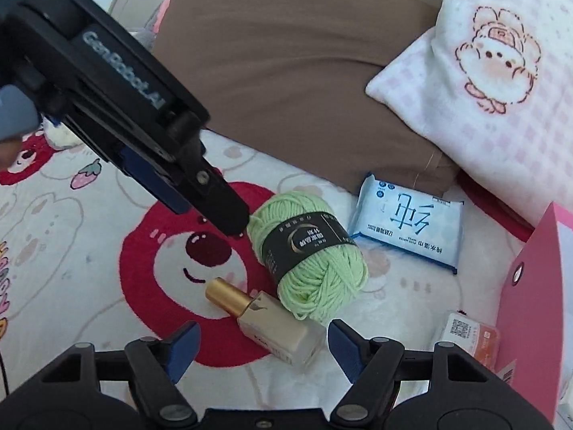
Operator: Which horizontal direction in the frame leads the green yarn ball at pixel 330,277 to the gold cap at pixel 225,295?
Robot: left
Operator: Estimate the width of the gold cap at pixel 225,295: is it above 1 centimeter? Reply YES or NO.
Robot: YES
